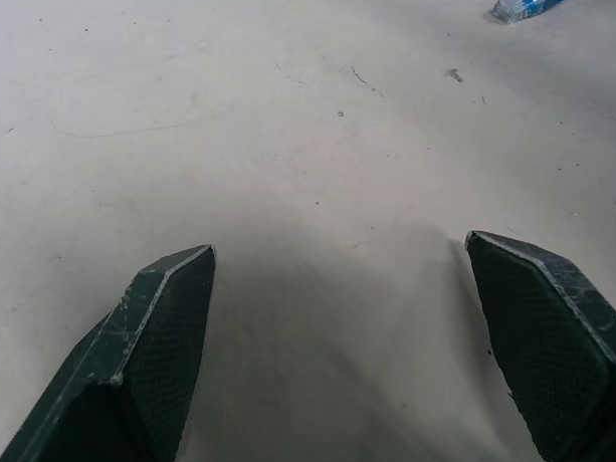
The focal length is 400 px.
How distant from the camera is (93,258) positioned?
0.11m

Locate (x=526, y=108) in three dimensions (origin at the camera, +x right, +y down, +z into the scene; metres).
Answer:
(0.079, -0.044, 0.143)

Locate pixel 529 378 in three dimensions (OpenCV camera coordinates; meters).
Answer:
(0.041, 0.028, 0.074)

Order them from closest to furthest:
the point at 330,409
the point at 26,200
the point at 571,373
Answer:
the point at 571,373 → the point at 330,409 → the point at 26,200

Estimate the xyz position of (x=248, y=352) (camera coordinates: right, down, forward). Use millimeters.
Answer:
(-14, 29, 93)

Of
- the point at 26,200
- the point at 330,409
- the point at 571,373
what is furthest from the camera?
the point at 26,200

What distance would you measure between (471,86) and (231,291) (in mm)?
118

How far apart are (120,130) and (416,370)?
0.12 meters

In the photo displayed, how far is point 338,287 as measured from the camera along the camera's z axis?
0.338ft

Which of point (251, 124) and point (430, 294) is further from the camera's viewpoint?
point (251, 124)

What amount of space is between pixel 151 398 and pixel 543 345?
0.221ft

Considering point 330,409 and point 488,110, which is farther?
point 488,110

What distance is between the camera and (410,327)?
0.10 m

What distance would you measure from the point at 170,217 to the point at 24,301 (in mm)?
42

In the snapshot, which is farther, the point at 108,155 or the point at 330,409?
the point at 108,155

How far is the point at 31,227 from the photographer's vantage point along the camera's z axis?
0.364 feet

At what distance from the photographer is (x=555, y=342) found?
66 mm

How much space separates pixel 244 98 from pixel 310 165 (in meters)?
0.04

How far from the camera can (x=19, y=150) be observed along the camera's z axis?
12.7 cm

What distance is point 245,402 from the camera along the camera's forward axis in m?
0.09

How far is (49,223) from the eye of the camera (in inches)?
4.40

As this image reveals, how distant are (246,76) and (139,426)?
0.13 m

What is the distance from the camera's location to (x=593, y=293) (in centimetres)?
6.6
